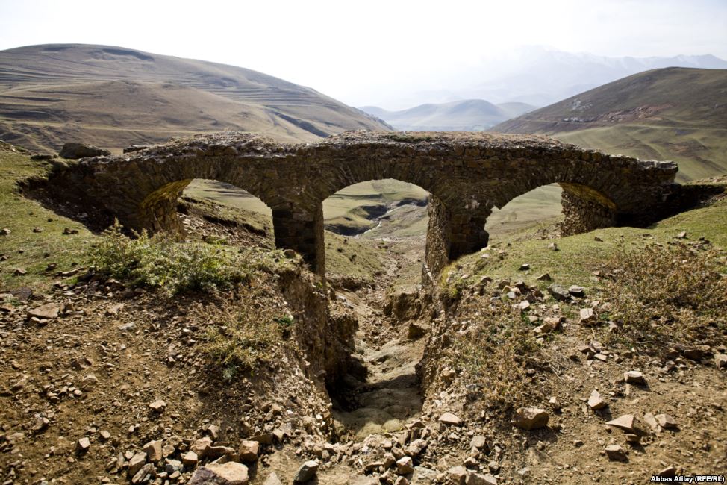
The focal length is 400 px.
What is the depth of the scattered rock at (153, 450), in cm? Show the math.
Edges: (153, 440), (153, 462)
True size ≈ 19.3 cm
Apparent size = 462 - 440 = 22 px
Distance from the camera = focal length · true size / apparent size = 400 · 19.3 / 22 = 350.9 cm
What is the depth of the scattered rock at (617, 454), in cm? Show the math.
Edges: (605, 453), (627, 453)
True size ≈ 19.0 cm
Apparent size = 627 - 605 = 22 px
Distance from the camera = focal length · true size / apparent size = 400 · 19.0 / 22 = 345.5 cm
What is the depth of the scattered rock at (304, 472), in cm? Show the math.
Edges: (314, 460), (300, 484)
True size ≈ 24.6 cm
Apparent size = √((314 - 300)² + (484 - 460)²) = 28 px
Distance from the camera = focal length · true size / apparent size = 400 · 24.6 / 28 = 351.4 cm
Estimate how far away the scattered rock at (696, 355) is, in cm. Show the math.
Edges: (682, 354), (711, 354)
True size ≈ 32.3 cm
Apparent size = 711 - 682 = 29 px
Distance from the camera = focal length · true size / apparent size = 400 · 32.3 / 29 = 445.5 cm
